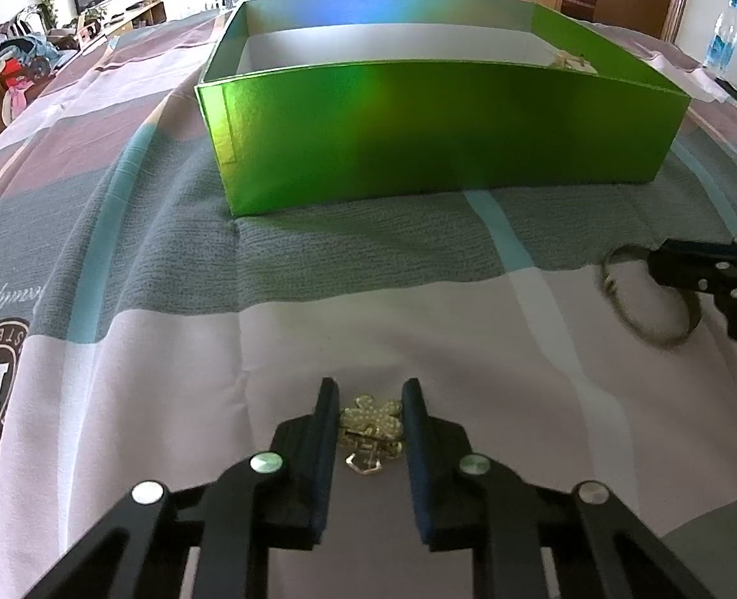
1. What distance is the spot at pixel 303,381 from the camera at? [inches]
about 5.3 in
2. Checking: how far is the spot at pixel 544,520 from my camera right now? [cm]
about 6.2 cm
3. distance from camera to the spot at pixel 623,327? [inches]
about 5.8 in
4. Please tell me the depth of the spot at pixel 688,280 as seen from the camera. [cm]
about 13.9 cm
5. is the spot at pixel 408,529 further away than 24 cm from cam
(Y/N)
N
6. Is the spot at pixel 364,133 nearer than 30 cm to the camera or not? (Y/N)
Y
